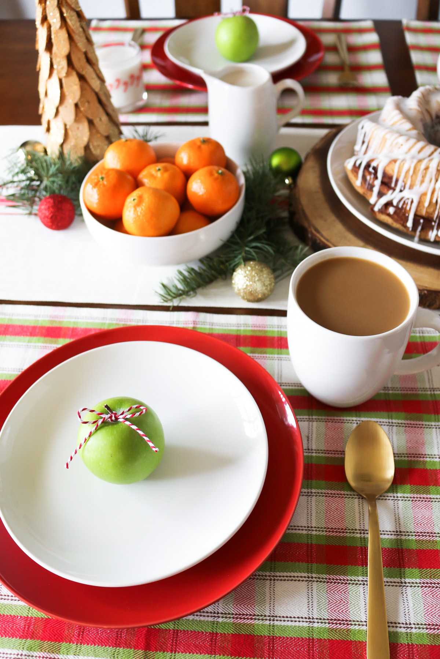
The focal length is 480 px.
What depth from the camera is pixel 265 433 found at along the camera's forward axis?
50 cm

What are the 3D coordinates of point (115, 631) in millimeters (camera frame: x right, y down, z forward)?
(-98, 283, 455)

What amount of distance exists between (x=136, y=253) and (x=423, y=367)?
433mm

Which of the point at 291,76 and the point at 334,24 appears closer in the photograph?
the point at 291,76

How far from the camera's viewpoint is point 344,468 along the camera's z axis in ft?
1.86

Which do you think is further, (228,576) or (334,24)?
(334,24)

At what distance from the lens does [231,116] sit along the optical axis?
88cm

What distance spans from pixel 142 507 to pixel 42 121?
0.81 meters

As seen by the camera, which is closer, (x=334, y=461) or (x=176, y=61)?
(x=334, y=461)

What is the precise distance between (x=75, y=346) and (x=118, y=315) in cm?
13

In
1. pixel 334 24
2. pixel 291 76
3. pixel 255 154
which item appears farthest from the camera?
pixel 334 24

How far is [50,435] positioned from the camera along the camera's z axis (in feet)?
1.76

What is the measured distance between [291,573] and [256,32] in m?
1.14

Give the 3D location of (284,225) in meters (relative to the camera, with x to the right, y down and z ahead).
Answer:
(0.12, -0.19, 0.88)

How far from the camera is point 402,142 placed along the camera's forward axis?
783mm

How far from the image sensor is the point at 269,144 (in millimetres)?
942

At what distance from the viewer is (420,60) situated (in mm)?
1248

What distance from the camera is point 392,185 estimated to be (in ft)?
2.56

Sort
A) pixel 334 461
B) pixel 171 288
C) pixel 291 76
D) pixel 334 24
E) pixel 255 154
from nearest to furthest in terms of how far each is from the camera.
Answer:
pixel 334 461
pixel 171 288
pixel 255 154
pixel 291 76
pixel 334 24

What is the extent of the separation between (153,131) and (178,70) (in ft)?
0.77

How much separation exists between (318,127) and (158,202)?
0.57 meters

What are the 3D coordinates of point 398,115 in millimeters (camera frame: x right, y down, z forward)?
(307, -370, 836)

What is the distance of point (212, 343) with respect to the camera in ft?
2.07
